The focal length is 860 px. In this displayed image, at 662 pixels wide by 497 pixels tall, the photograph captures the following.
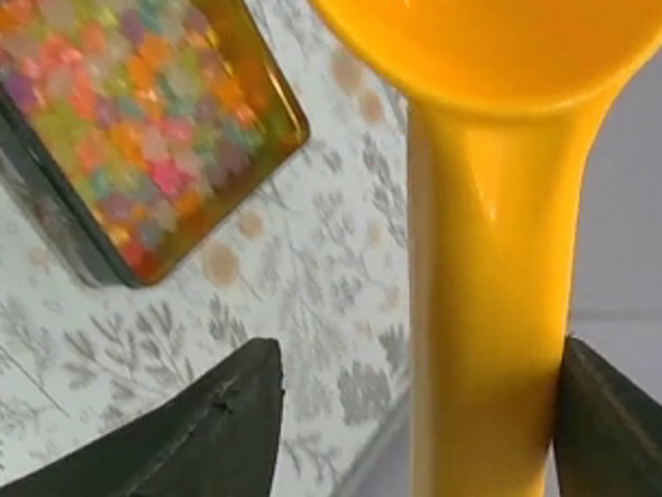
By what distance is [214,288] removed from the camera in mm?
593

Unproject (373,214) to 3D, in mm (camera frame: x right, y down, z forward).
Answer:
(36, -28, 711)

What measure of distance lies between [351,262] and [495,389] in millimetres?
564

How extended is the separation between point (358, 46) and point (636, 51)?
0.035 metres

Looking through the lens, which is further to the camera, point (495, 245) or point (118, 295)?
point (118, 295)

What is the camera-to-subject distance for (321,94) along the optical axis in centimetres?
67.0

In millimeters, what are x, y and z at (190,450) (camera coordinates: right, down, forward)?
(-15, 22, 95)

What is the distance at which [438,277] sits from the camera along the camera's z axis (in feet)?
0.391

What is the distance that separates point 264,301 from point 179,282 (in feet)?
0.246

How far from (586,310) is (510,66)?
0.723 meters

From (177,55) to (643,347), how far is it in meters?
0.456

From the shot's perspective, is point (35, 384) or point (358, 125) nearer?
point (35, 384)

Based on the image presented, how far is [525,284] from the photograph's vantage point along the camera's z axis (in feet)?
0.386

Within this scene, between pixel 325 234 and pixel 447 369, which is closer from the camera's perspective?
pixel 447 369

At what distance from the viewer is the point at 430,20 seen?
107mm

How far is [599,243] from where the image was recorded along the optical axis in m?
0.739

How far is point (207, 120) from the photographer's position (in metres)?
0.575

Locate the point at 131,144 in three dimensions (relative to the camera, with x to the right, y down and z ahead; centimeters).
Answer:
(-11.9, -6.3, 53.2)

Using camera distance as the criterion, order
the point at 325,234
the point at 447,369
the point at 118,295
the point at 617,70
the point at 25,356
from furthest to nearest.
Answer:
1. the point at 325,234
2. the point at 118,295
3. the point at 25,356
4. the point at 447,369
5. the point at 617,70

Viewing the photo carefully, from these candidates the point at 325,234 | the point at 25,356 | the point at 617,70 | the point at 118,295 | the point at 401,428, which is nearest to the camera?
the point at 617,70

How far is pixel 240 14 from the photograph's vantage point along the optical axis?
0.556m

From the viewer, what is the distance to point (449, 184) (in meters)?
0.111

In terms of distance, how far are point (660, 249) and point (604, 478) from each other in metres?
0.651
